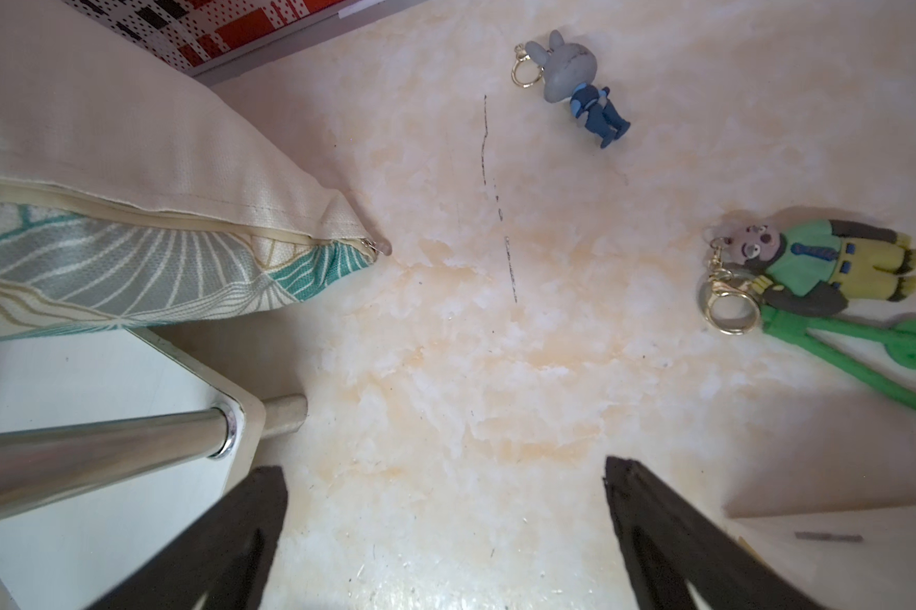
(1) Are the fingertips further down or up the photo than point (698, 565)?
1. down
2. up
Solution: 2
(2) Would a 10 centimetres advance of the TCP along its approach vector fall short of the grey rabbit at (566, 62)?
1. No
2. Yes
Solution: 2
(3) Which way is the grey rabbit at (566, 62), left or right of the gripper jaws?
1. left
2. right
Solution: 2
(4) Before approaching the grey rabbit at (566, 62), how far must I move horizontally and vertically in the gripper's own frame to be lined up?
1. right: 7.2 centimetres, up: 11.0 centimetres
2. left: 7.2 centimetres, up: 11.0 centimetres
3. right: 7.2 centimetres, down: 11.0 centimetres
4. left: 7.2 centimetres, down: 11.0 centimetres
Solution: 1
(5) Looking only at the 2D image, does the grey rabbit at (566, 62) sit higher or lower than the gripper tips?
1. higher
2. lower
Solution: 1
